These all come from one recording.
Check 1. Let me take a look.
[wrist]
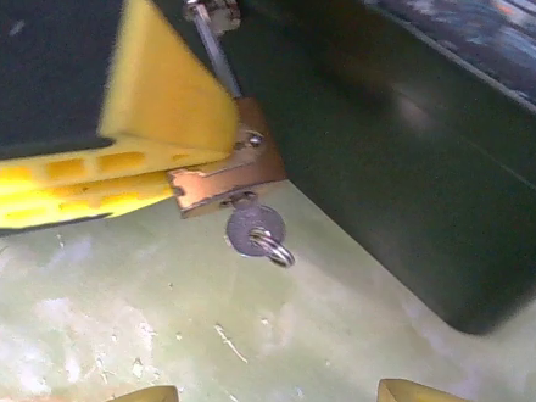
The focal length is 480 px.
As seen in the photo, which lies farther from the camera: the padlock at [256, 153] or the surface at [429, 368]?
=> surface at [429, 368]
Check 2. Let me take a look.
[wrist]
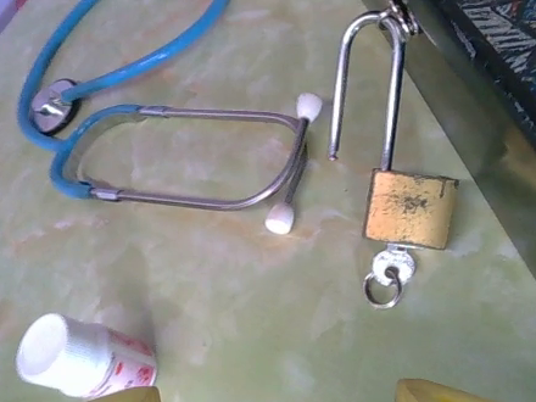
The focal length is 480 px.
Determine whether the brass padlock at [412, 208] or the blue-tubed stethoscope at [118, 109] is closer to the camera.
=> brass padlock
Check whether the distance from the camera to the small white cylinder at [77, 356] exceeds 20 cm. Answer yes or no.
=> No
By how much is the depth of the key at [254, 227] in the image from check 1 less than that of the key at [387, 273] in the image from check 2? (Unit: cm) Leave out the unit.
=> 6.2
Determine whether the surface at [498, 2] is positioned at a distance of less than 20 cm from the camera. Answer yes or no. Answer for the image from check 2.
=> Yes
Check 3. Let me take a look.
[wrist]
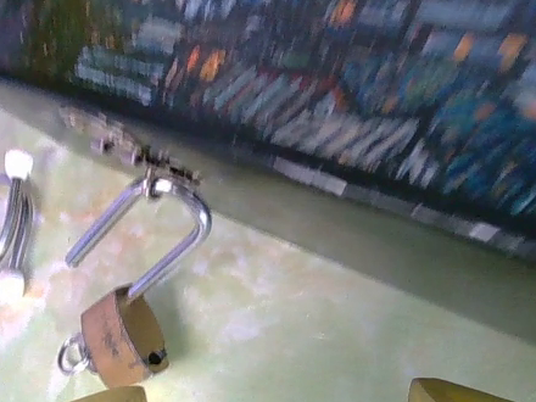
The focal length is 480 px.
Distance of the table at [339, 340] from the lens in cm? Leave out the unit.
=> 14.0
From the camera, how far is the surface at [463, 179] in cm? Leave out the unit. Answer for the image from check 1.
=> 10.9
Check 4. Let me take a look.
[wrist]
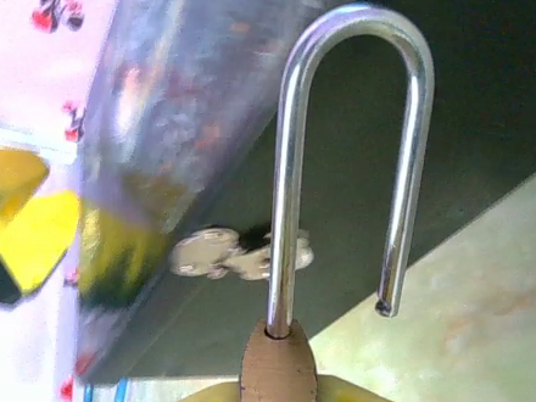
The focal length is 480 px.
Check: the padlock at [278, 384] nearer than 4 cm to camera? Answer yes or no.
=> No
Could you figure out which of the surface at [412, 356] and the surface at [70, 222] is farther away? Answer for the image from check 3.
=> surface at [70, 222]
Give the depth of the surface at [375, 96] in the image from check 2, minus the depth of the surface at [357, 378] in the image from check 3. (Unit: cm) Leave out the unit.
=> 8.9
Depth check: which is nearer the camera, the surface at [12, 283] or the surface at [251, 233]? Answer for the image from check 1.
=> surface at [251, 233]
